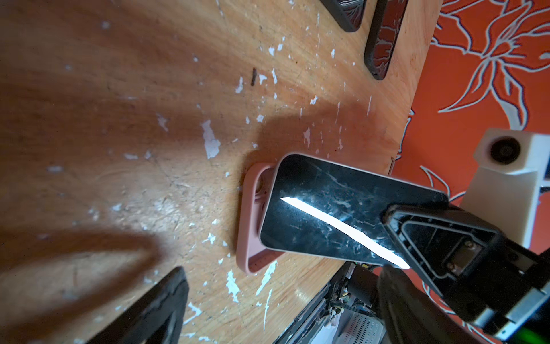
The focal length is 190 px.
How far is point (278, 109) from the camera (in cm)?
13.8
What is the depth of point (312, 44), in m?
0.148
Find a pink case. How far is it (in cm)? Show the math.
Position in the image: (255, 256)
Opposite edges: (251, 166), (261, 269)
Size in pixels = √((261 − 251)² + (269 − 166)²) = 103 px
Actual size ≈ 8.0 cm
Distance from the camera = focal length × actual size ÷ size in pixels = 190 × 8.0 ÷ 103 = 14.8 cm
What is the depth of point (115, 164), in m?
0.076
